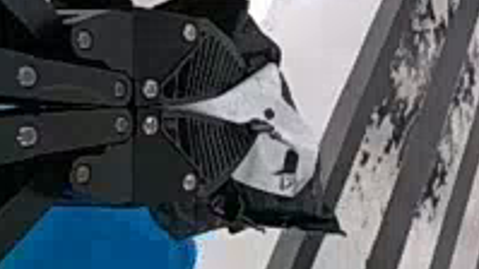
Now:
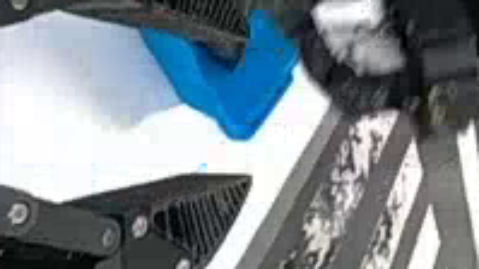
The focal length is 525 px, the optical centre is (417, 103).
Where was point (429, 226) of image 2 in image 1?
out of view
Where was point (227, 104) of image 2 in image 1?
out of view
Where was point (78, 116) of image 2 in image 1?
out of view
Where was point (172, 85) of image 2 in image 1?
out of view
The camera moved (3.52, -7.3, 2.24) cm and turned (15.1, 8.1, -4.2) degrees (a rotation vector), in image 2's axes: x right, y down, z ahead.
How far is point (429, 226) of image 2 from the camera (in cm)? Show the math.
Same point in image 1: out of view, so can't triangulate
Estimated depth ≈ 405.0 cm
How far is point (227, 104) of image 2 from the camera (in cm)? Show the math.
Same point in image 1: out of view, so can't triangulate
Estimated depth ≈ 54.3 cm
